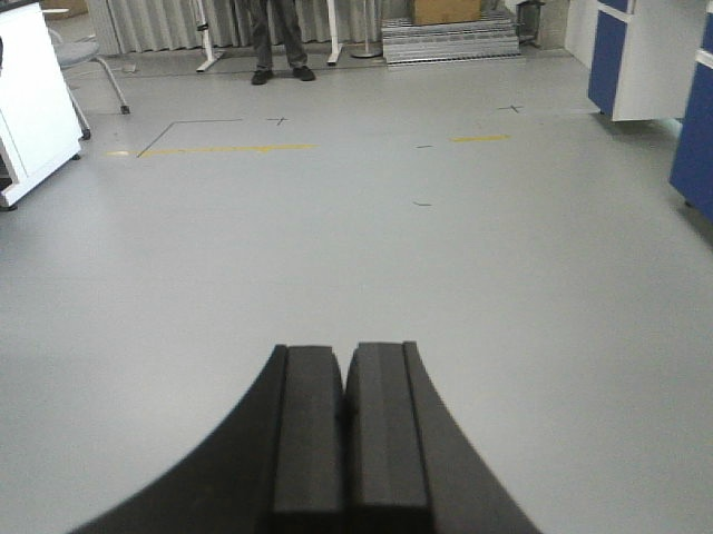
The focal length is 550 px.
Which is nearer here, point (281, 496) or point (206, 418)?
point (281, 496)

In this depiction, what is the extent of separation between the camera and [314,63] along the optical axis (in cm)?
427.5

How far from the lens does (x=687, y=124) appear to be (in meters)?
1.802

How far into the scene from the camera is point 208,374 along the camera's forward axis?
1398 millimetres

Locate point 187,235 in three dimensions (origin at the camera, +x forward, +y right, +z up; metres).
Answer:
(2.044, -0.577, 0.024)

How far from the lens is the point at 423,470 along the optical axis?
92mm

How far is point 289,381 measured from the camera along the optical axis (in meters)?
0.111

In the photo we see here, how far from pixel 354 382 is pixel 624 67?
266.2 cm

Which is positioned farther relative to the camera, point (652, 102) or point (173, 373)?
point (652, 102)

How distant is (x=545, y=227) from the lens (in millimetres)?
1890

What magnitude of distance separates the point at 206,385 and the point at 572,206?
4.651ft

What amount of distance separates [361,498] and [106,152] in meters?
3.111

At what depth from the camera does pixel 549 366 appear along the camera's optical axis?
1.320 meters

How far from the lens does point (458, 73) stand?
12.144 ft

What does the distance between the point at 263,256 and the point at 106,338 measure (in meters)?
0.551

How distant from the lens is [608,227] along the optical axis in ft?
6.094

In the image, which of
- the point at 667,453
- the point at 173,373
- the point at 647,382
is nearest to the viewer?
the point at 667,453

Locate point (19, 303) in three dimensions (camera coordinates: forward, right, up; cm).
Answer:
(175.7, -102.7, -19.6)

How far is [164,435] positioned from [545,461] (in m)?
0.816

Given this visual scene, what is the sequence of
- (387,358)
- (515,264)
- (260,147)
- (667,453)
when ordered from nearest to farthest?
1. (387,358)
2. (667,453)
3. (515,264)
4. (260,147)

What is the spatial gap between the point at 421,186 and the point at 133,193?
4.131 feet

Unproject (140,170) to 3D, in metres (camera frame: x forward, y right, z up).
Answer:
(2.649, -0.970, 0.341)

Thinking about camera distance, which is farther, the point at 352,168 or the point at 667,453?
the point at 352,168
